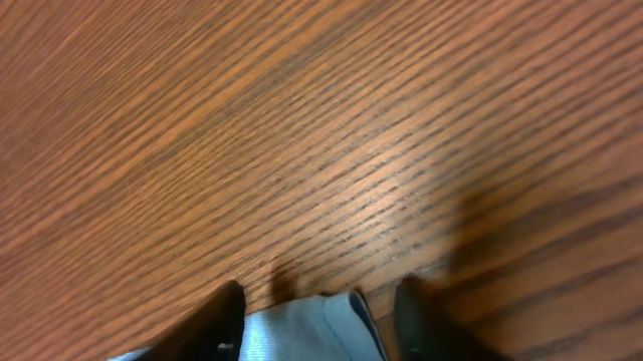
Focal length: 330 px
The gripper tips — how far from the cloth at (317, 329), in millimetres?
16
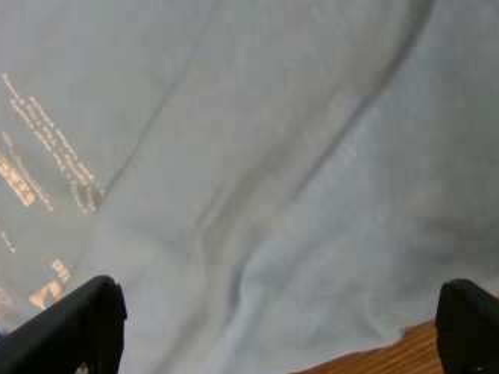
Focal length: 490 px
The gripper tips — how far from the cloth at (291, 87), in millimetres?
111
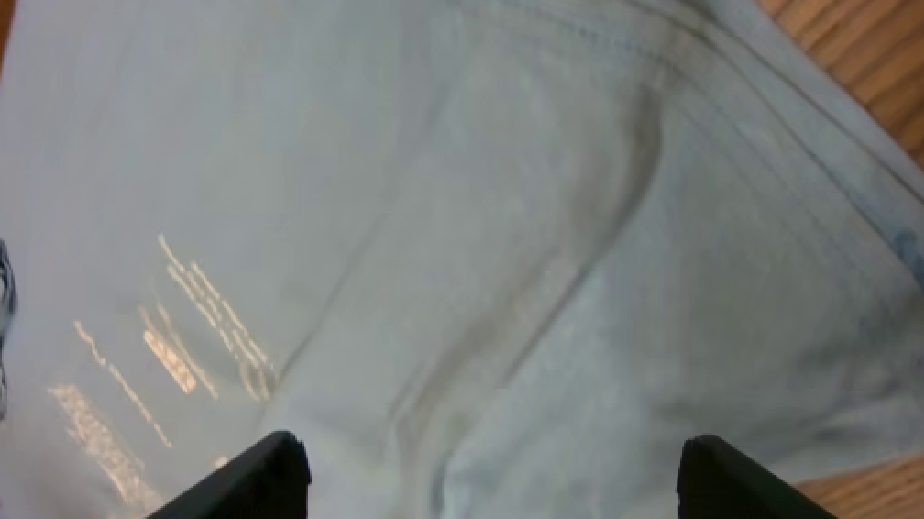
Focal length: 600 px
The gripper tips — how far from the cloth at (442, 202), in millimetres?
123
